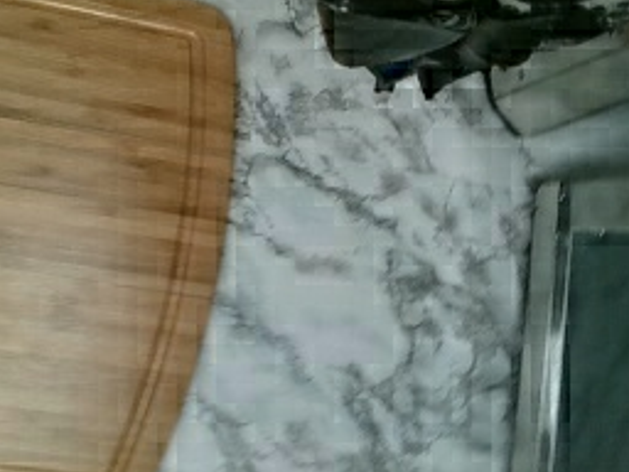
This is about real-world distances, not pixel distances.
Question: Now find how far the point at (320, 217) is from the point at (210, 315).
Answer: Roughly 9.0 cm

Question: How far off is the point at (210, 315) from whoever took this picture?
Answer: Roughly 44.3 cm

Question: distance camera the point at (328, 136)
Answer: Roughly 46.7 cm

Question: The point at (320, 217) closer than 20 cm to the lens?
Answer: No

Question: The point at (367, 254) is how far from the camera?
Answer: Roughly 47.3 cm

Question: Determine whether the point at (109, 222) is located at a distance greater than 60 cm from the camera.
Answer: No

